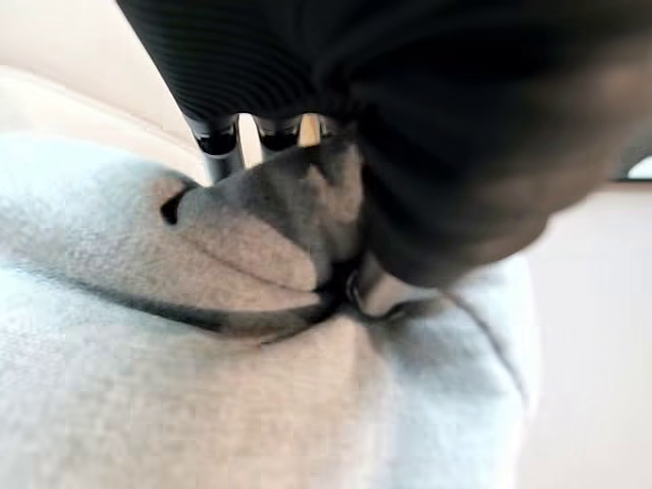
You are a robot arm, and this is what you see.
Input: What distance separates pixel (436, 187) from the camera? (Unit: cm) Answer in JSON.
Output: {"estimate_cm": 6.8}
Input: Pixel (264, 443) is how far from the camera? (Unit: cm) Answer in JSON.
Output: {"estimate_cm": 10.2}
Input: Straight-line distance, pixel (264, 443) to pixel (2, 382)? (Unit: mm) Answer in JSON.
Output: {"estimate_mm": 83}
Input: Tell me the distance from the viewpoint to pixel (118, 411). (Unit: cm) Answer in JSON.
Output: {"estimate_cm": 10.2}
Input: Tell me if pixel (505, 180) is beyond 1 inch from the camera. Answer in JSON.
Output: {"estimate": true}
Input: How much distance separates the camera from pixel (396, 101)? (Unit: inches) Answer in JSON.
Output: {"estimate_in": 2.5}
